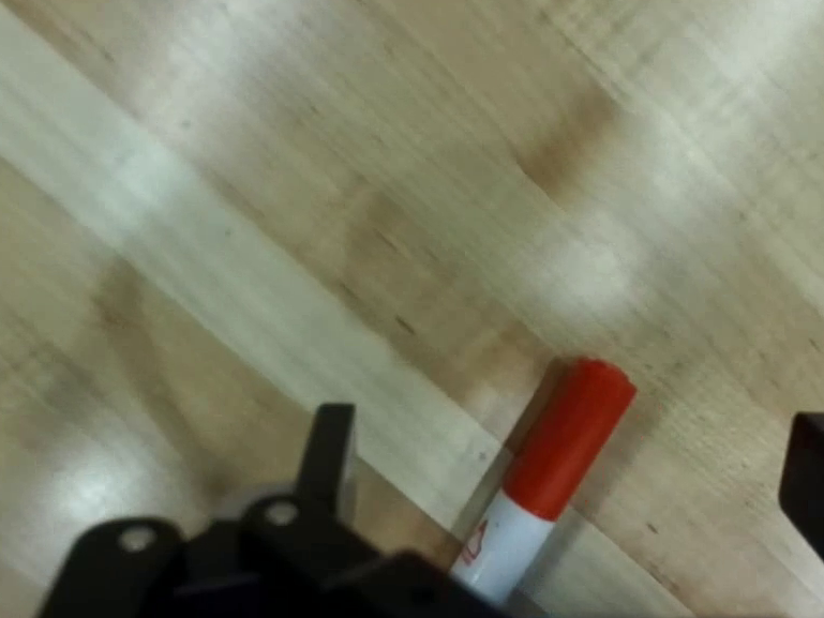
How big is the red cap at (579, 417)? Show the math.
True size ≈ 4.2 cm
Edge pixels: (523, 508), (612, 365)
Apparent size = sqrt((612 - 523)^2 + (508 - 365)^2) = 168 px
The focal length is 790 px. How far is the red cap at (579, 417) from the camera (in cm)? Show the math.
Distance = focal length * true size / apparent size = 790 * 4.2 / 168 = 19.8 cm
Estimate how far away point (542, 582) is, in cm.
21.1
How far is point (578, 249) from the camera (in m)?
0.20
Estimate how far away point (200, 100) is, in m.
0.18
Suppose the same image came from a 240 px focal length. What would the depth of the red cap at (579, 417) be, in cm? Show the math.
Distance = focal length * true size / apparent size = 240 * 4.2 / 168 = 6.0 cm
